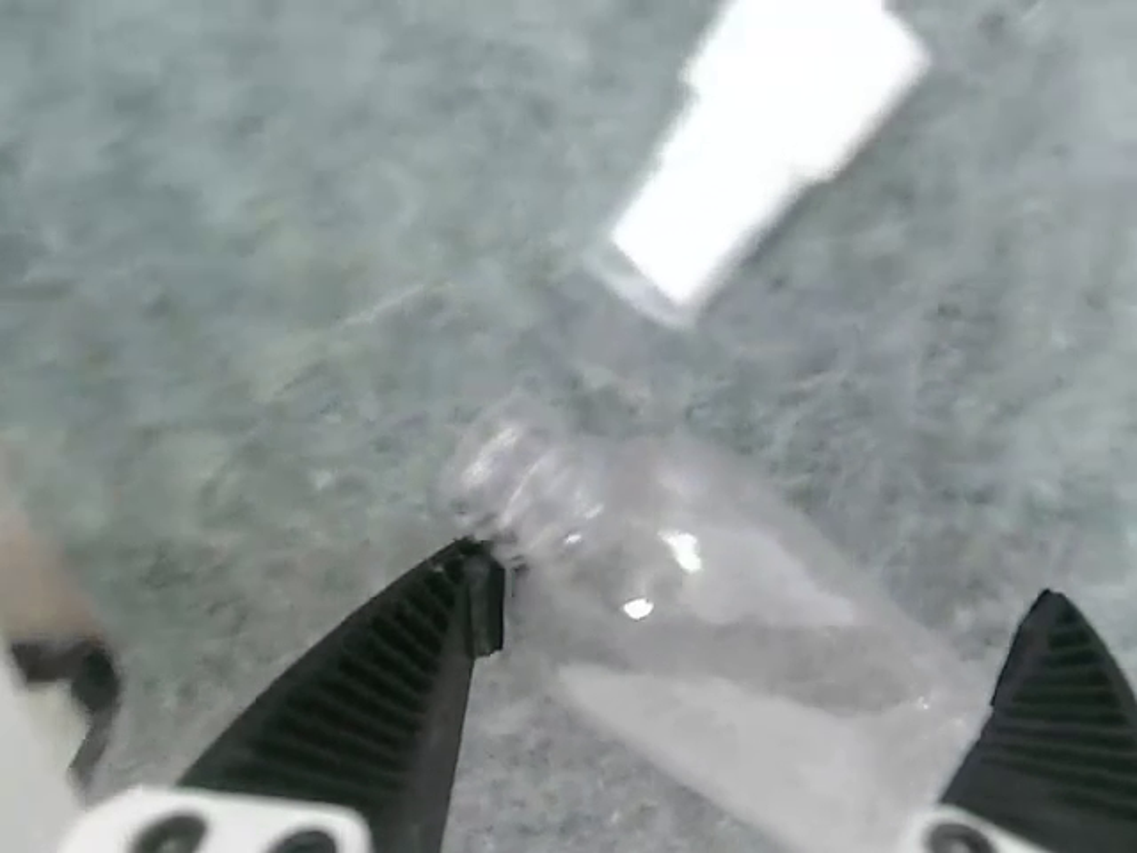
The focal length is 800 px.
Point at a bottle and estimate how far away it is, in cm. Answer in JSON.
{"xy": [688, 612], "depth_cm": 13.6}
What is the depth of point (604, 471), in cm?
13.4
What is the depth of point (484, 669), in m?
0.14
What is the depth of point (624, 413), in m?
0.13
